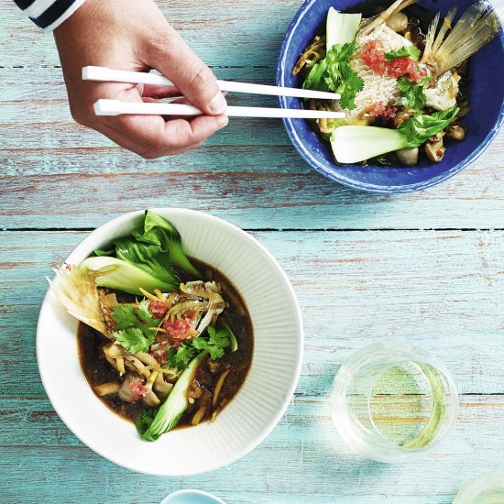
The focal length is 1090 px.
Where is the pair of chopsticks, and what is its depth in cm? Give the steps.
Pixel: (192, 110)
Edge pixels: (82, 79), (345, 115)
Size in the image = √((345 − 82)² + (115 − 79)²) = 265 px
Actual size ≈ 20.5 cm
Distance = focal length × actual size / size in the image = 1090 × 20.5 / 265 = 84.3 cm
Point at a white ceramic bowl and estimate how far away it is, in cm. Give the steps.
Pixel: (247, 400)
Edge pixels: (79, 437), (288, 279)
Size in the image = √((288 − 79)² + (437 − 279)²) = 262 px
Actual size ≈ 22.7 cm
Distance = focal length × actual size / size in the image = 1090 × 22.7 / 262 = 94.4 cm
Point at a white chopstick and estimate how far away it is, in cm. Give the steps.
Pixel: (222, 84)
Edge pixels: (82, 71), (339, 97)
Size in the image = √((339 − 82)² + (97 − 71)²) = 258 px
Actual size ≈ 19.9 cm
Distance = focal length × actual size / size in the image = 1090 × 19.9 / 258 = 84.1 cm
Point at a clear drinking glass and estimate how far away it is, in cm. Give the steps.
Pixel: (393, 401)
Edge pixels: (331, 407), (457, 395)
Size in the image = √((457 − 331)² + (407 − 395)²) = 127 px
Actual size ≈ 11.9 cm
Distance = focal length × actual size / size in the image = 1090 × 11.9 / 127 = 102.1 cm
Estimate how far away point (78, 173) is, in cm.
101.0
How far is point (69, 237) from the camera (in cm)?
100.7
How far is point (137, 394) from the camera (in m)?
0.943
